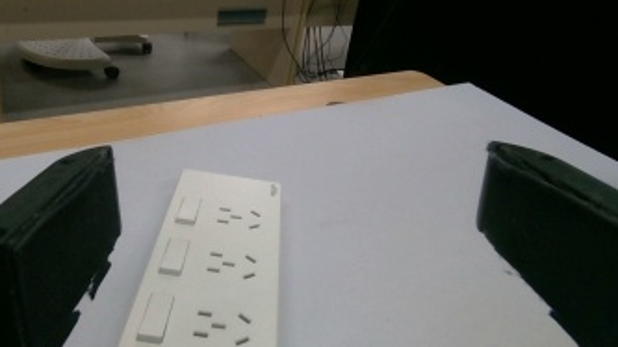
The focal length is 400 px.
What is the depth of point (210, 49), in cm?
222.6
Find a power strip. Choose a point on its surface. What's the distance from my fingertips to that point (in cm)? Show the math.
Where the fingertips would meet: at (290, 164), depth ≈ 11.4 cm
Power strip: at (205, 305), depth ≈ 23.8 cm
Forward = object depth - fingertip depth = 23.8 - 11.4 = 12.4 cm
Right of the fingertips ≈ -4.0 cm
Down from the fingertips ≈ 9.2 cm
Straight-line distance = √(forward² + right² + down²) = √(12.4² + (-4.0)² + 9.2²) = 15.9 cm
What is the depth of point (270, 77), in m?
1.976
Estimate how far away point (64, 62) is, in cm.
165.5
